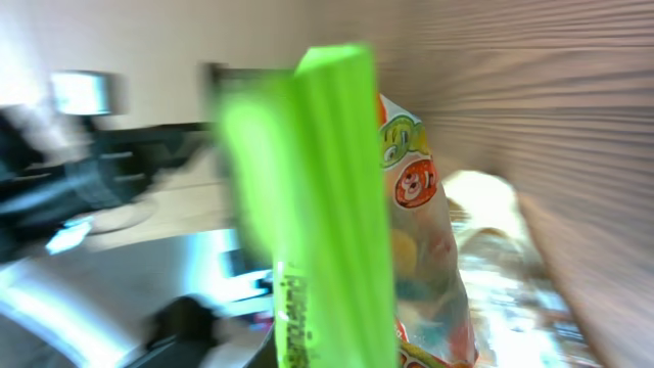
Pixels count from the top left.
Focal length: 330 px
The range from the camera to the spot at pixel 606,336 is 24.3 centimetres.
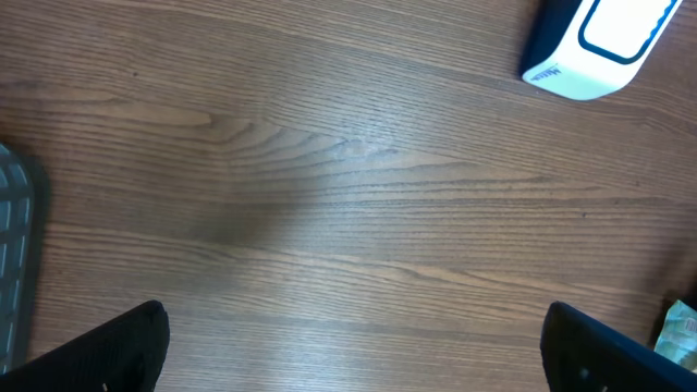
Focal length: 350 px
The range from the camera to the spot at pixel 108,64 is 31.6 centimetres.
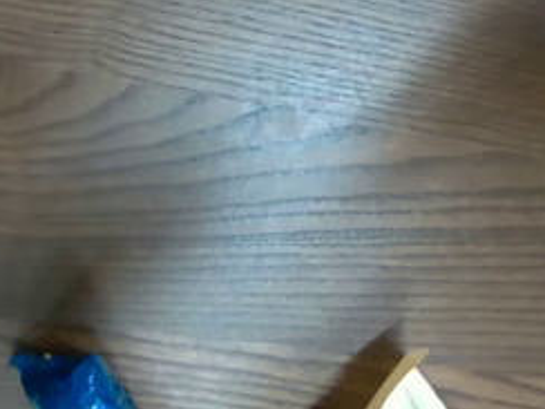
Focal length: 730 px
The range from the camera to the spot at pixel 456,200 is 38.3 centimetres.
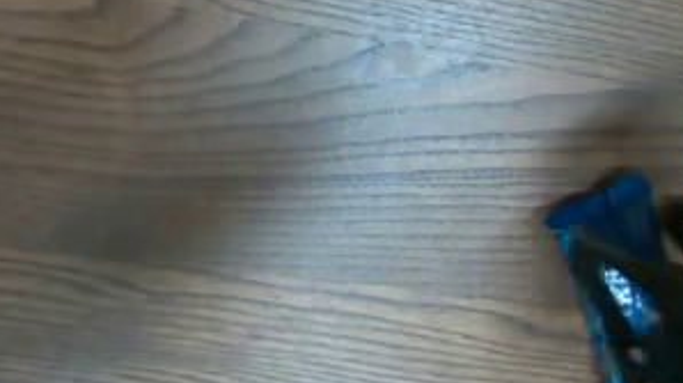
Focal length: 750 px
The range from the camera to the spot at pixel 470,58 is 36.3 centimetres.
